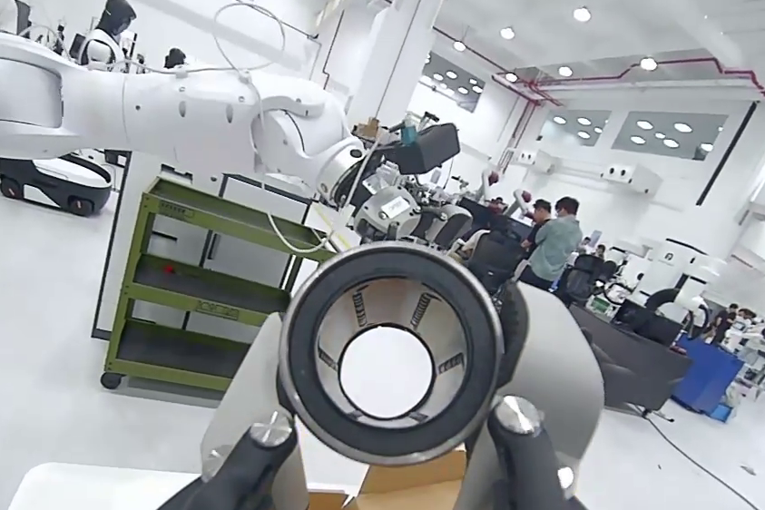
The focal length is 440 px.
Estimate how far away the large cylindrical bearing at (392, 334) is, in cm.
10.0
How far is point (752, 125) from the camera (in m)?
5.046
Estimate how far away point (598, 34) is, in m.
5.070
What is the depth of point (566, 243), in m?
3.833
